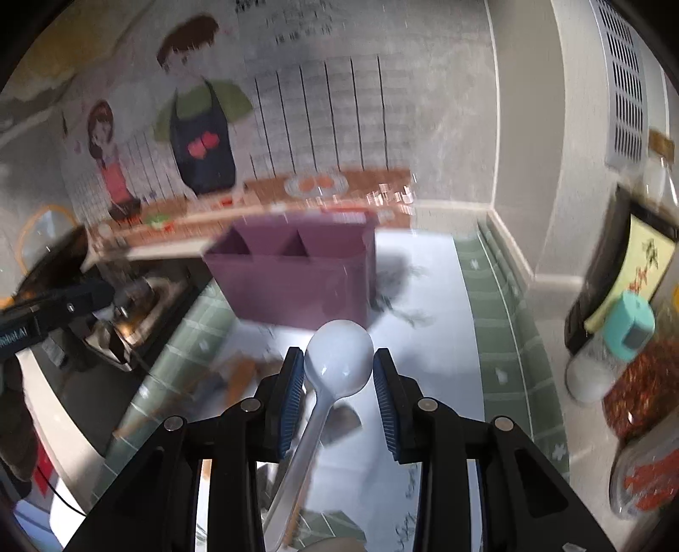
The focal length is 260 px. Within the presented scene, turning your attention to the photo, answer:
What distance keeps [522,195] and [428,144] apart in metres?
0.168

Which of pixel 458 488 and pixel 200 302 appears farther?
pixel 200 302

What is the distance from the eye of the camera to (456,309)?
298 millimetres

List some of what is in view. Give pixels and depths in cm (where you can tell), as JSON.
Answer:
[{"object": "purple utensil caddy", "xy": [297, 280], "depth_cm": 24.8}, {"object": "teal-capped shaker", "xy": [611, 353]}, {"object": "white mat", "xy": [429, 340], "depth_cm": 27.1}, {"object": "dark sauce bottle", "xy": [624, 263]}]

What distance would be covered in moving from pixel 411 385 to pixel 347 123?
15.67 inches

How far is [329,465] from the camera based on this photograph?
183mm

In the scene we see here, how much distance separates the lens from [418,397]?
0.279ft

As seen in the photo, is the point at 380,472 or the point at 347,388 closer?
the point at 347,388

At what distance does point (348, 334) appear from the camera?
13.1 centimetres

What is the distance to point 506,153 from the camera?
29.1cm

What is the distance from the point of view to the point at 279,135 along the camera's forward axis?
0.387 m

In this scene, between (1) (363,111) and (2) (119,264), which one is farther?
(2) (119,264)

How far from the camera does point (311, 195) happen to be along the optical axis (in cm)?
45.4

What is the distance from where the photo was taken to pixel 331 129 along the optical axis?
1.204ft

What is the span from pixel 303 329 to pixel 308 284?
0.079 m

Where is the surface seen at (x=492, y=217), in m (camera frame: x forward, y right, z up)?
(0.364, 0.252, 0.117)

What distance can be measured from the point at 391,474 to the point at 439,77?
0.488 metres

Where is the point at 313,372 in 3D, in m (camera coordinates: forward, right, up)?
(0.120, -0.012, -0.040)
